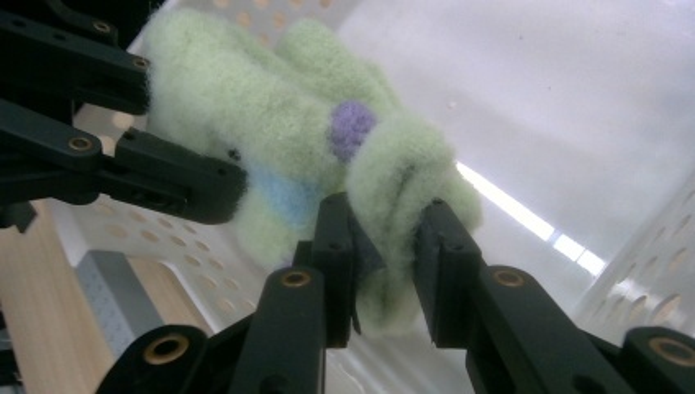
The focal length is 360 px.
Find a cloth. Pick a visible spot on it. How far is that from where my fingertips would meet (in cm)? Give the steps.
Where the fingertips would meet: at (374, 217), depth ≈ 11.2 cm
Cloth: at (287, 130), depth ≈ 9.7 cm
Forward = object depth − fingertip depth = 9.7 − 11.2 = -1.5 cm
Right of the fingertips ≈ -2.5 cm
Down from the fingertips ≈ -2.5 cm
Total distance = √(forward² + right² + down²) = √((-1.5)² + (-2.5)² + (-2.5)²) = 3.8 cm
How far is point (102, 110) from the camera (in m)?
0.17
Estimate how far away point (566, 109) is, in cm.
16.2
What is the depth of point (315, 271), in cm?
6.7
